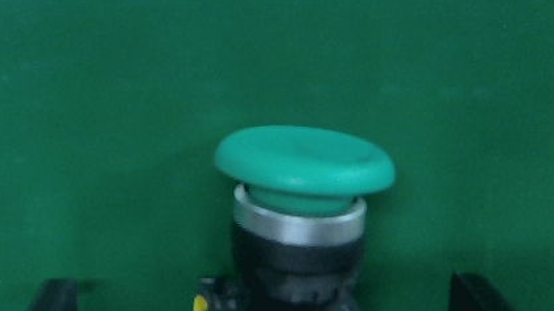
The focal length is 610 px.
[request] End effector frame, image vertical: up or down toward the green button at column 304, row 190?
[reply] up
